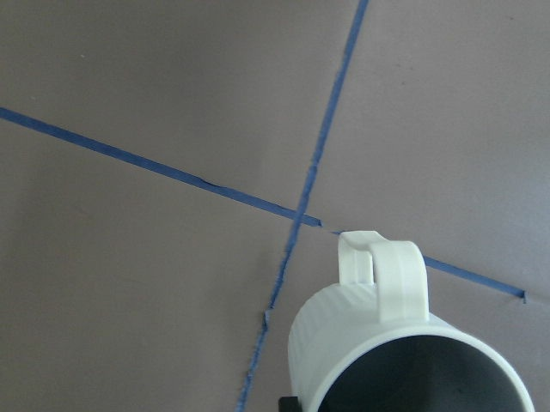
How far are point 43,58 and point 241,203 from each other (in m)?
0.234

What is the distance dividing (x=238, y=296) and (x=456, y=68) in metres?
0.368

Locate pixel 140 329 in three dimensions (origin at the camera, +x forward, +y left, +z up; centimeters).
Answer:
(40.0, 13.5, -12.1)

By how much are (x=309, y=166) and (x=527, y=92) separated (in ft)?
0.990

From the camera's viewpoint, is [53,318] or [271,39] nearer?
[53,318]

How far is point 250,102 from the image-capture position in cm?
42.1

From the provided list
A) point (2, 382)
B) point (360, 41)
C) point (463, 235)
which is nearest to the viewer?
point (2, 382)

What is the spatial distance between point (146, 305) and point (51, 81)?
9.25 inches

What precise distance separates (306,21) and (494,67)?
24.2cm

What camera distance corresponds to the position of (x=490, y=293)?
0.490m

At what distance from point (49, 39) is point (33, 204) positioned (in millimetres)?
158

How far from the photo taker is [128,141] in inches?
15.56

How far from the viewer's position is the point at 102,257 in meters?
0.391

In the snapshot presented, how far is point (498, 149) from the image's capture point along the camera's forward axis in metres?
0.490

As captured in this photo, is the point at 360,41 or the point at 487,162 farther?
the point at 487,162

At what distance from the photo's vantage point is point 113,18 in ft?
1.280

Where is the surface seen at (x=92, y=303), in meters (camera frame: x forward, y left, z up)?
(0.390, 0.178, -0.093)

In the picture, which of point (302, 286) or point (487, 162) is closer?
point (302, 286)

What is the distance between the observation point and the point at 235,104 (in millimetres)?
418

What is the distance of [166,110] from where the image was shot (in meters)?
0.403

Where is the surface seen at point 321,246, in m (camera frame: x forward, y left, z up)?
(0.441, -0.051, -0.042)

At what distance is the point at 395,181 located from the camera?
46.0 cm

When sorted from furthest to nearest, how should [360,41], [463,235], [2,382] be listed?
[463,235], [360,41], [2,382]
